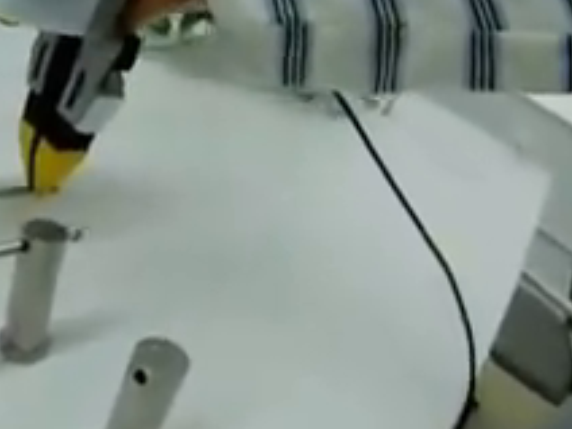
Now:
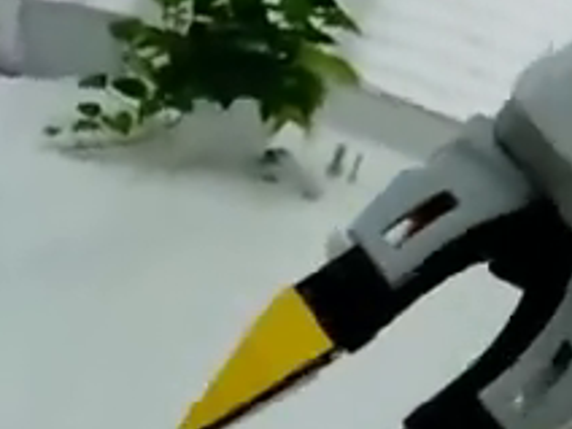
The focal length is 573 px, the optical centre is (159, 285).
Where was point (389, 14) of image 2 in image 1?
out of view
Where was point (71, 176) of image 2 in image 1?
hidden
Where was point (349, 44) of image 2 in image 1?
out of view
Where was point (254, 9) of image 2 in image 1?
out of view
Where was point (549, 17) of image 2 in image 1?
out of view
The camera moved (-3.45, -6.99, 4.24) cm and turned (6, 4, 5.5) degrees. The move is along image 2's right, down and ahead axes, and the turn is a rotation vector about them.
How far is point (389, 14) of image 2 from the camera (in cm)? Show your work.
Same point in image 1: out of view, so can't triangulate
Depth ≈ 216.3 cm
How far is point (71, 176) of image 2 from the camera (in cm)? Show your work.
Same point in image 1: hidden, so can't triangulate
Depth ≈ 70.9 cm
